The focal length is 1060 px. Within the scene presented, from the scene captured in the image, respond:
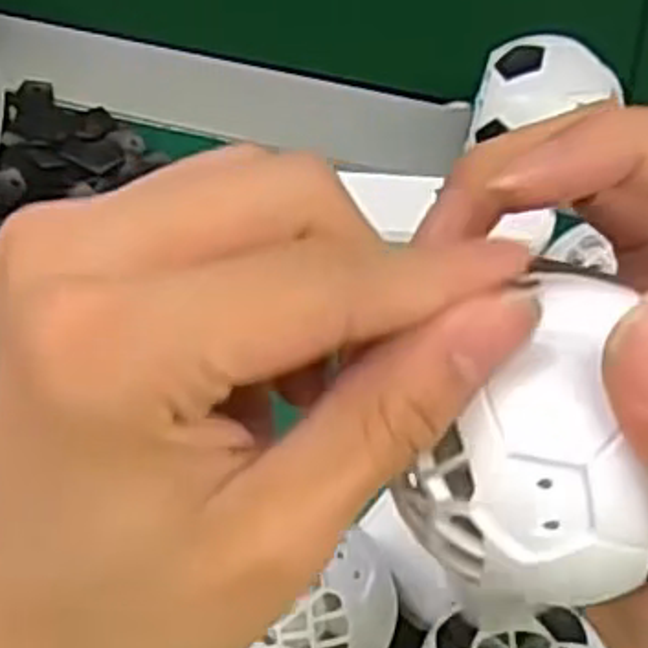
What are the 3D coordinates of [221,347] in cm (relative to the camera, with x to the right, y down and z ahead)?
(-1.6, 0.4, 15.7)

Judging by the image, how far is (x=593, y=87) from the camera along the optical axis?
1.381ft

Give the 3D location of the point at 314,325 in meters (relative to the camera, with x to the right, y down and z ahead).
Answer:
(-0.002, 0.001, 0.166)

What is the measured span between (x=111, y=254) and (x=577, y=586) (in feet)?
0.333

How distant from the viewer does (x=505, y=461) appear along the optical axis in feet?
0.613

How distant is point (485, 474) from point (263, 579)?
0.145ft

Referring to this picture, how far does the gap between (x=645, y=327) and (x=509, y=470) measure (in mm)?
34

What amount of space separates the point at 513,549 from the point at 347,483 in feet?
0.119

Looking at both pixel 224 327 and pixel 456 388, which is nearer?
pixel 224 327

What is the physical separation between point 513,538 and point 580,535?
1.2 cm

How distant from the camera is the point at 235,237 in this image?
177mm

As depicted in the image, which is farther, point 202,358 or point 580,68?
point 580,68

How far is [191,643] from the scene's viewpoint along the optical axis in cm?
18.0

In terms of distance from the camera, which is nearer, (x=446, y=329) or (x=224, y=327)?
(x=224, y=327)

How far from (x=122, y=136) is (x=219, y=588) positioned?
333mm

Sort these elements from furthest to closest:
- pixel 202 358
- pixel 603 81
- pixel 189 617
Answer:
pixel 603 81 > pixel 189 617 > pixel 202 358

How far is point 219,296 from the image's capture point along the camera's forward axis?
0.157 m

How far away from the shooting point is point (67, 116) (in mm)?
475

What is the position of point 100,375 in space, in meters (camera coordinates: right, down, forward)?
(-0.032, 0.007, 0.149)

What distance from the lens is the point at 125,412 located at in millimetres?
151

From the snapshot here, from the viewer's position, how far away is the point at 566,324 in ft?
0.622

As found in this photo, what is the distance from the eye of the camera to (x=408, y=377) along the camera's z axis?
17.7 centimetres

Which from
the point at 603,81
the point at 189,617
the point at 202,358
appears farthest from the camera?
the point at 603,81
